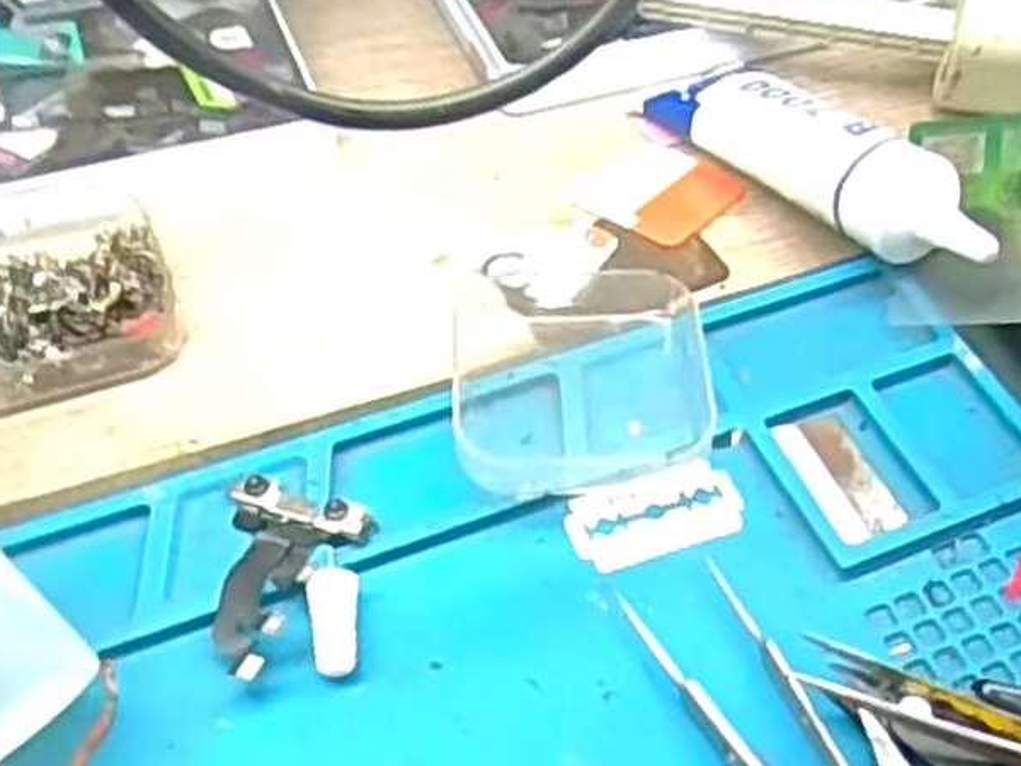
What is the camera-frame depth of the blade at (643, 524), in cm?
29.8
